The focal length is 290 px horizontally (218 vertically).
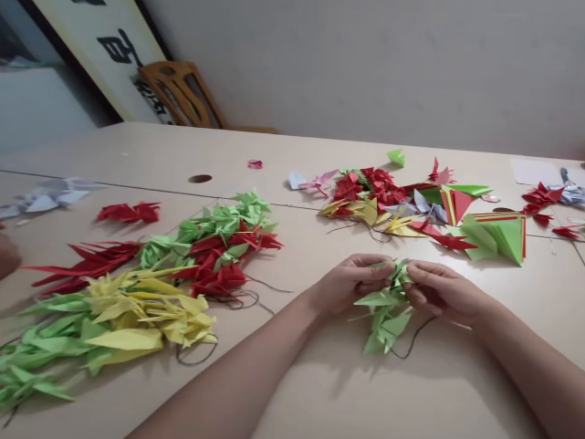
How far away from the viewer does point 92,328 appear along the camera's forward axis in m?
0.400

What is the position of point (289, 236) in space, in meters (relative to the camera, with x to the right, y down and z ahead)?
(-0.004, 0.041, 0.539)

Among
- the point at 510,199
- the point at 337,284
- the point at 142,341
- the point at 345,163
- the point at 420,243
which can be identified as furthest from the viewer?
the point at 345,163

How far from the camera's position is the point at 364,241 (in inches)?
19.79

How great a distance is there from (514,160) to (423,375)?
0.841 metres

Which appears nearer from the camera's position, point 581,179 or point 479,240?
point 479,240

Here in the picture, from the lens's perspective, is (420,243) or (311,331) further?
(420,243)

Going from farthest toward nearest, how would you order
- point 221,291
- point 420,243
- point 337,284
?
1. point 420,243
2. point 221,291
3. point 337,284

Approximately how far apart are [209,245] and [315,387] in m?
0.310

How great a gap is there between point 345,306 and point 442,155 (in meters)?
0.697

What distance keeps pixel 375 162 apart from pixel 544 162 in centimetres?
52.6

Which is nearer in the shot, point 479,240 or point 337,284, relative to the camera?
point 337,284

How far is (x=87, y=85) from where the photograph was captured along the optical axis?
183.8 centimetres

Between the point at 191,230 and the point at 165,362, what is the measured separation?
242 millimetres

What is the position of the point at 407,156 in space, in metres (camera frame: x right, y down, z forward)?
(0.330, -0.243, 0.798)

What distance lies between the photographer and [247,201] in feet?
1.954

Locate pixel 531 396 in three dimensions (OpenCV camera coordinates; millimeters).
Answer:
(224, 225, 213)

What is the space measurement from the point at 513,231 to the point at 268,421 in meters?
0.467

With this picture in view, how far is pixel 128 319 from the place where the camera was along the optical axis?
403mm

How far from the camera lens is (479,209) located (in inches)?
21.59

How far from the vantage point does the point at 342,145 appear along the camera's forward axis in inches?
37.09

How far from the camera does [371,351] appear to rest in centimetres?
30.6

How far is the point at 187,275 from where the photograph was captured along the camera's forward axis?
18.26 inches
